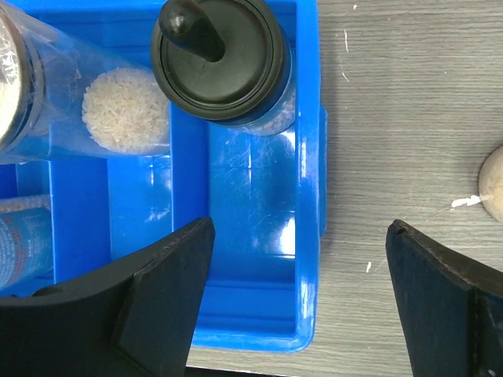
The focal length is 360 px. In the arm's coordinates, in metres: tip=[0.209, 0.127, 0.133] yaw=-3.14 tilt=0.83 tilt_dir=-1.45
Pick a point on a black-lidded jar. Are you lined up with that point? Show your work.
Black-lidded jar: pixel (222, 56)
Going straight down, the gripper lands at: (307, 214)
Gap right in the image ~ -0.033 m
Gap up in the image ~ 0.074 m
Image right, in the arm's axes = (cos(yaw), sin(yaw)) = (cos(-3.14), sin(-3.14)) = (-1.000, -0.002)
Image up, in the arm's axes = (-sin(yaw), cos(yaw)) = (0.002, -1.000)
Move = gap right * image right + gap up * image up = -0.033 * (-1.000, -0.002) + 0.074 * (0.002, -1.000) = (0.033, -0.074) m
Goal = tip + move = (0.209, 0.127) + (0.033, -0.074) = (0.242, 0.053) m
Distance to move = sqrt(0.033**2 + (-0.074)**2) = 0.081 m
Lined up (within 0.02 m)? 0.081 >= 0.02, so no
